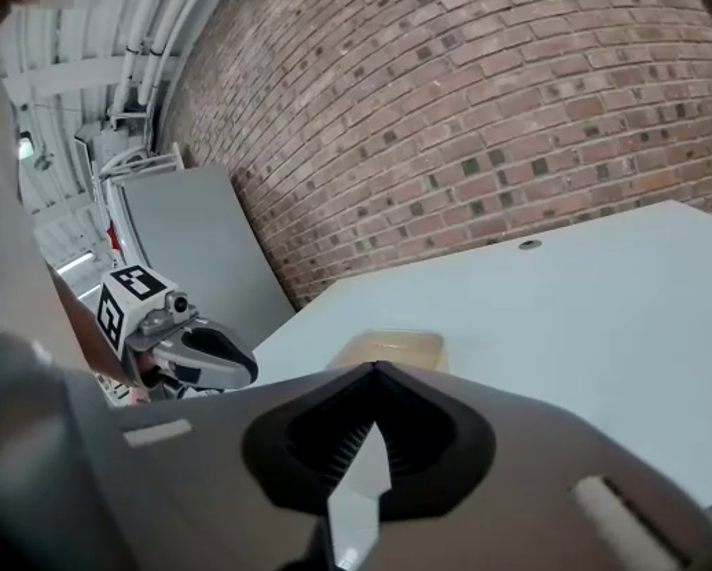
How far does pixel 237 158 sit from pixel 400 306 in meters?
1.090

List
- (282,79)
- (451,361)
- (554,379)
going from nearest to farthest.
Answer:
(554,379)
(451,361)
(282,79)

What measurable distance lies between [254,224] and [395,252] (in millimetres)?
802

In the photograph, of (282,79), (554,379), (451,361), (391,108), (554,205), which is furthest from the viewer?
(282,79)

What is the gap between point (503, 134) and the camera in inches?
14.13

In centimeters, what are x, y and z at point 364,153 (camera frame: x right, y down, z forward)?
(2.1, -41.6, 57.8)

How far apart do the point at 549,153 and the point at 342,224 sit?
69.2 centimetres

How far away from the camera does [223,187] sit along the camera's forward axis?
867 mm

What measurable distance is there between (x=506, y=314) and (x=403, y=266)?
440 mm

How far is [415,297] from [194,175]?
1.062 meters

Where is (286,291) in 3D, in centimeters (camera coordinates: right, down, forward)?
(-40.3, 3.5, 119.4)

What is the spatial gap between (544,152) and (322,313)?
2.552ft

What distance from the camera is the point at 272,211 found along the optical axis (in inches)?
36.58

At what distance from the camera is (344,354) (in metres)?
0.329

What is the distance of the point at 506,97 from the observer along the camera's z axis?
304 mm

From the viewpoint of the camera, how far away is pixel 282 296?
3.509 ft

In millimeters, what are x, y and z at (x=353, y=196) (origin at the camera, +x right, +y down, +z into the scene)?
(-11, -308, 677)

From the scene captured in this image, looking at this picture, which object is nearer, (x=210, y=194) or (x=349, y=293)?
(x=349, y=293)

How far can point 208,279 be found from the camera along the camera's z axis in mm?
794

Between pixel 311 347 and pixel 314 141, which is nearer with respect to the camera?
pixel 311 347

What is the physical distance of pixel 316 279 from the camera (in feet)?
3.286

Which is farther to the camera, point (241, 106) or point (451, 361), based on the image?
point (241, 106)

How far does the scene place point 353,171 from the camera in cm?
62.7
